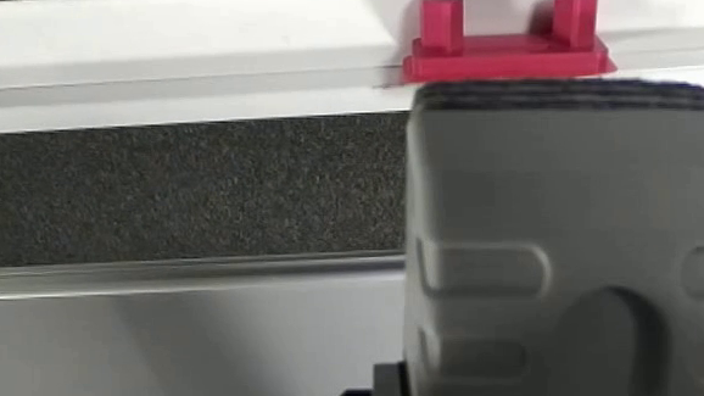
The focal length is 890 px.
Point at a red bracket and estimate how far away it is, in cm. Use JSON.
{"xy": [508, 56], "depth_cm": 65.6}
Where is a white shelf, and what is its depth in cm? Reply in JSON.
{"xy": [112, 42], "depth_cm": 67.5}
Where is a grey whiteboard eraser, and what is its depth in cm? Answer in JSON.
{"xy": [599, 182], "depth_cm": 12.0}
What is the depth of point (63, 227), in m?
2.021
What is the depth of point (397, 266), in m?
0.538
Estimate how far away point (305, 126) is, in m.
1.806
